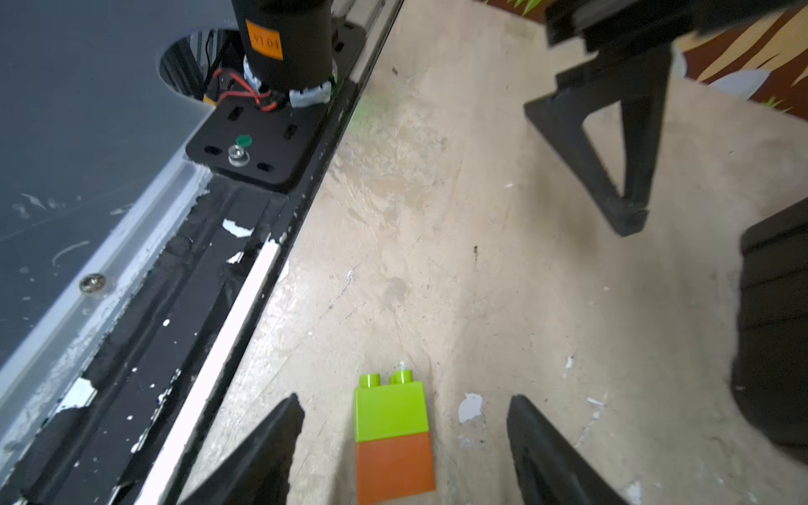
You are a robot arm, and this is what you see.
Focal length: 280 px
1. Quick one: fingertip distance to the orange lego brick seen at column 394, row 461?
It's 1.5in.
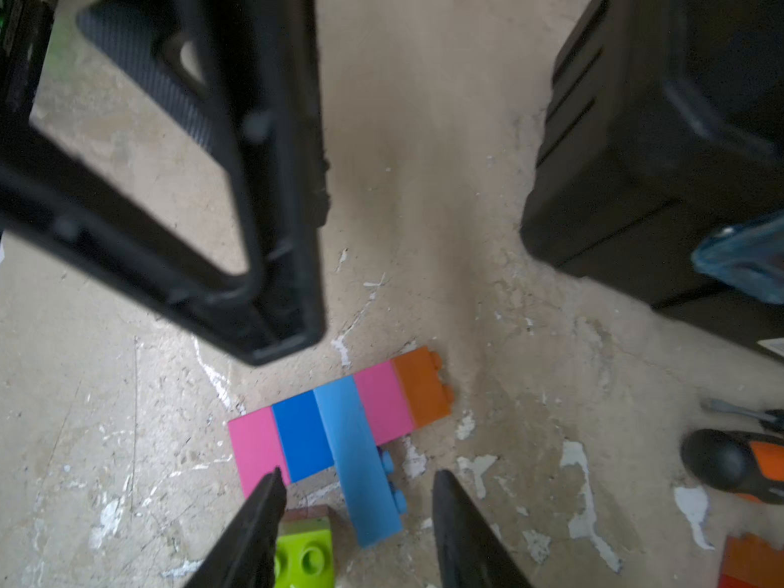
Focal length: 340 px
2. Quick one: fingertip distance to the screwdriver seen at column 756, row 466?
It's 8.4in.
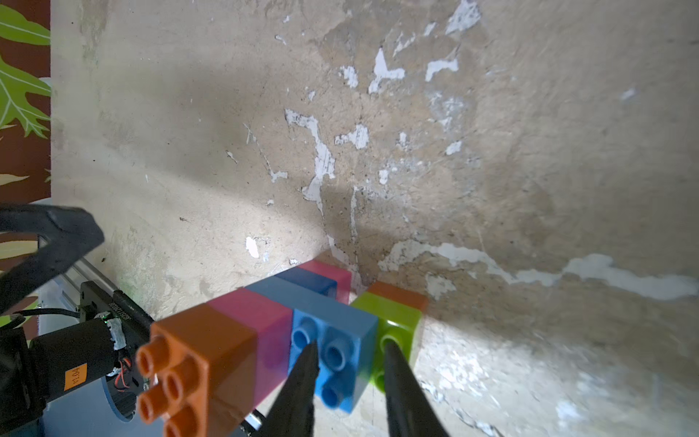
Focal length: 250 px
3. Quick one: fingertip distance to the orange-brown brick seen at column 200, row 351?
It's 2.0in.
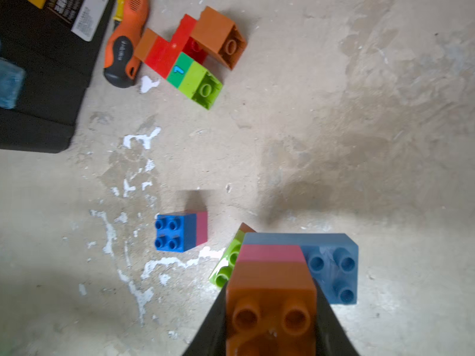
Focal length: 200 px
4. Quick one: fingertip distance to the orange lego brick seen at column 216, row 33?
It's 8.2in.
